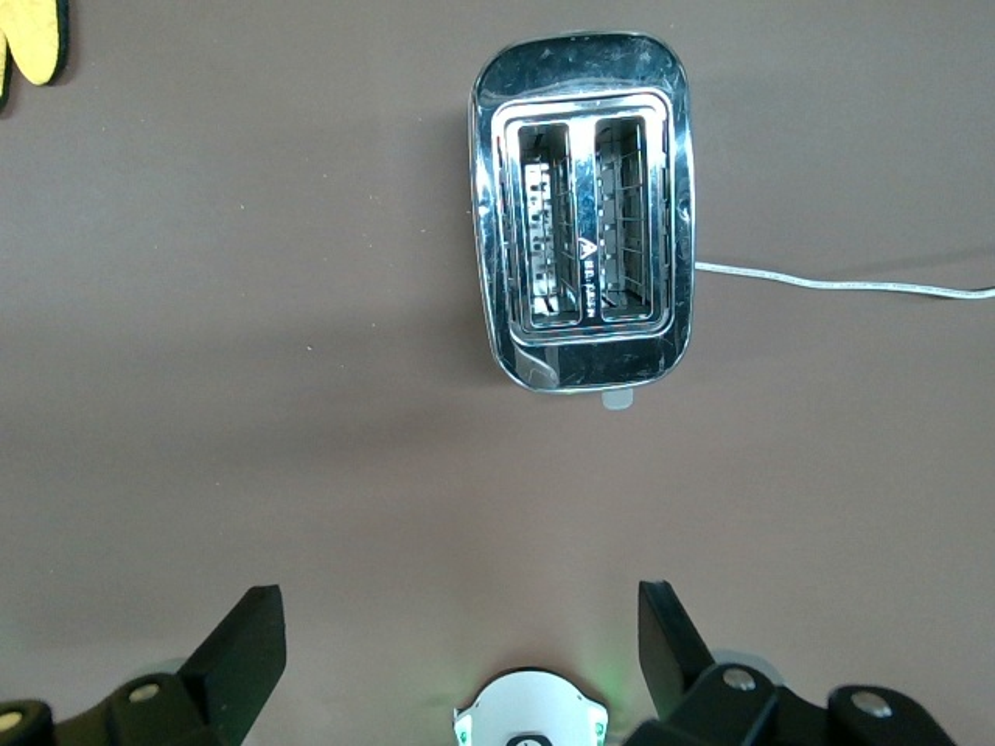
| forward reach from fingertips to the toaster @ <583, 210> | 27.8 centimeters. |
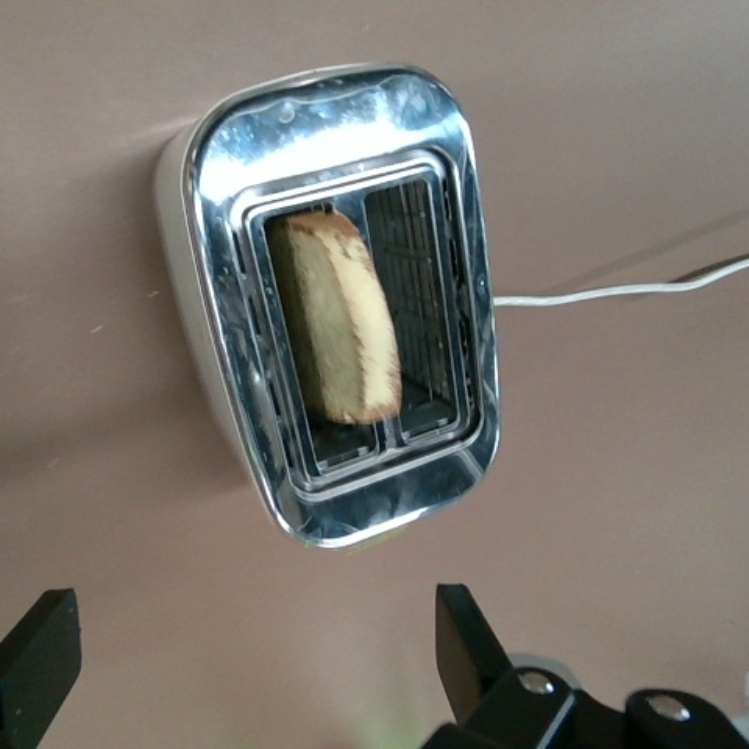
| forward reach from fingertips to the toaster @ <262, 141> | 12.1 centimeters. |
